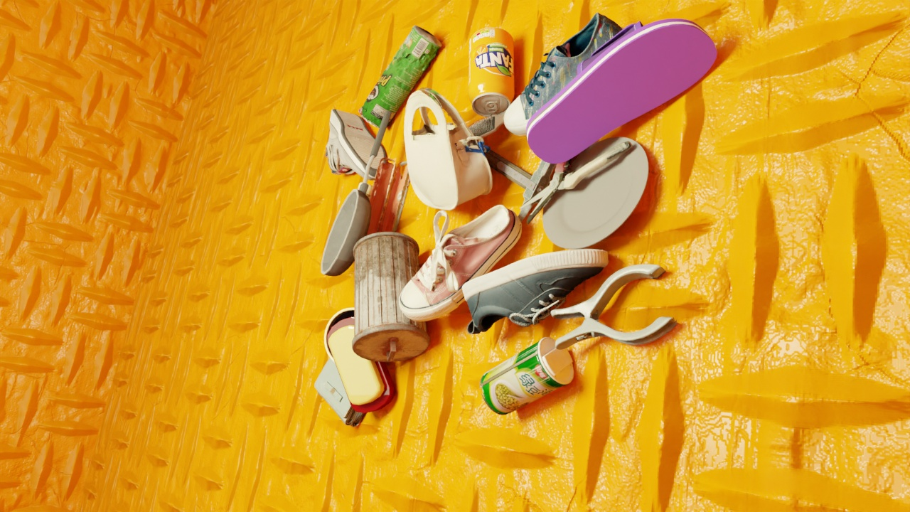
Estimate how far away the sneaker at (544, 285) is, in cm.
91.4
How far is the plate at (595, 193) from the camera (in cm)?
91.5
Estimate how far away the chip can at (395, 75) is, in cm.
138.7
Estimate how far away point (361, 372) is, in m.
1.14
